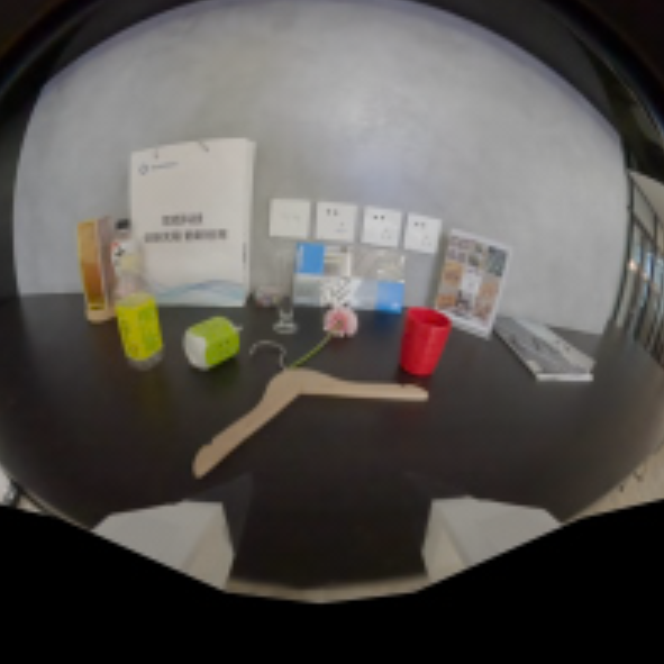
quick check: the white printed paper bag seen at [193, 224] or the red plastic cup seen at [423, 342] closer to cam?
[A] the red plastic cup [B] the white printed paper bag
[A] the red plastic cup
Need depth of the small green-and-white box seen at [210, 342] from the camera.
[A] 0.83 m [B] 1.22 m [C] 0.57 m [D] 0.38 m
[D] 0.38 m
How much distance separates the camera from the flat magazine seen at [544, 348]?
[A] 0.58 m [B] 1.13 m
[A] 0.58 m
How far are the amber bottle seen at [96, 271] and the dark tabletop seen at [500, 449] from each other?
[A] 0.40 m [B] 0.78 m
[B] 0.78 m
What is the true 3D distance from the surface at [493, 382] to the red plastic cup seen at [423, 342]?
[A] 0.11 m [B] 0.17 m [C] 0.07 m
[B] 0.17 m
